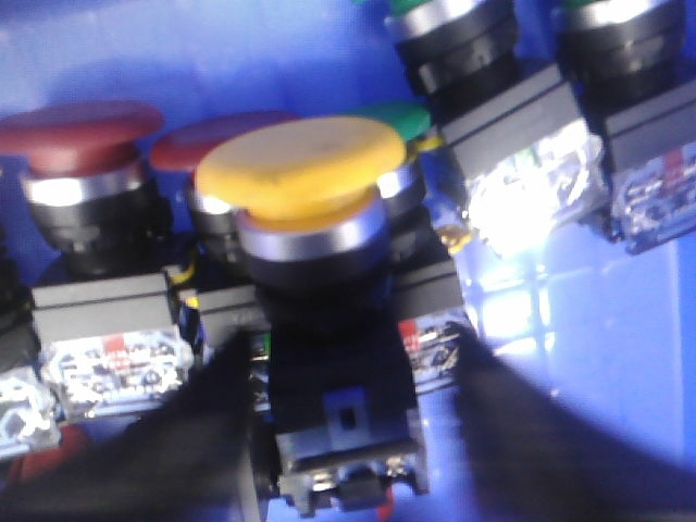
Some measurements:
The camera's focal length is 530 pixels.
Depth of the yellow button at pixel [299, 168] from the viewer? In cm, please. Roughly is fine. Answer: 9 cm
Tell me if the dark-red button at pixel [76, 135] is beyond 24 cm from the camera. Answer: No
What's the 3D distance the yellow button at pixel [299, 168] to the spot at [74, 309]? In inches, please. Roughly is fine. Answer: 3 in
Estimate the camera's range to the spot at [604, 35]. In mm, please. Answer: 130 mm
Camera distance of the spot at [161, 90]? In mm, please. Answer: 147 mm
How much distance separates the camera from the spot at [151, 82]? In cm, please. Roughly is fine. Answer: 15 cm
